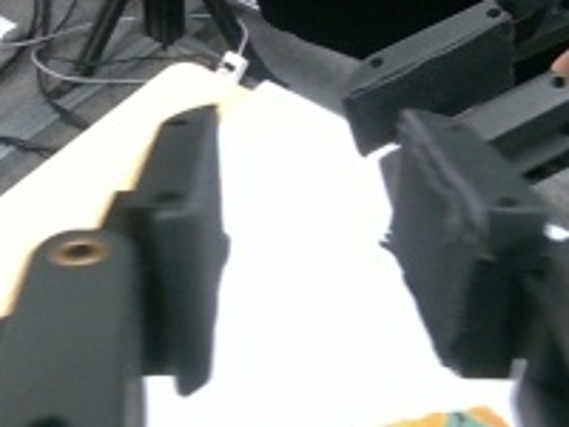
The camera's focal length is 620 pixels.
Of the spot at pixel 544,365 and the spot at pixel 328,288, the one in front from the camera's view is the spot at pixel 544,365.
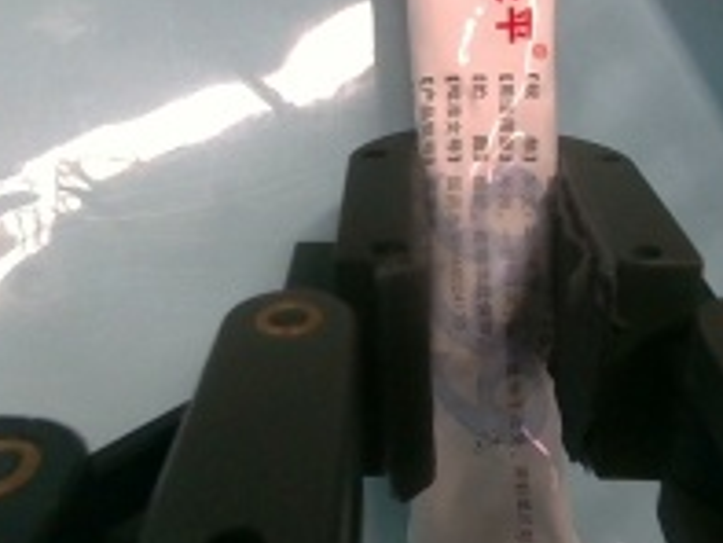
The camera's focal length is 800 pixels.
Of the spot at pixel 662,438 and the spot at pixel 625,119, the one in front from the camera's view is the spot at pixel 662,438.
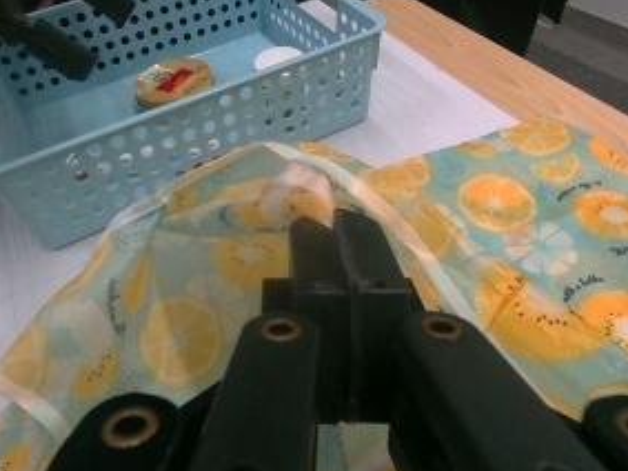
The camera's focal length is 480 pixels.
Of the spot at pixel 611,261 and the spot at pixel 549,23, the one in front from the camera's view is the spot at pixel 611,261.
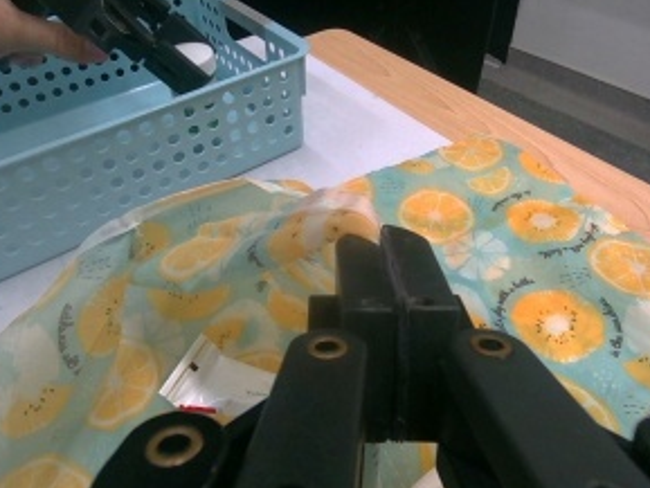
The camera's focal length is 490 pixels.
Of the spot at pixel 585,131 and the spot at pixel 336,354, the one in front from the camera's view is the spot at pixel 336,354.
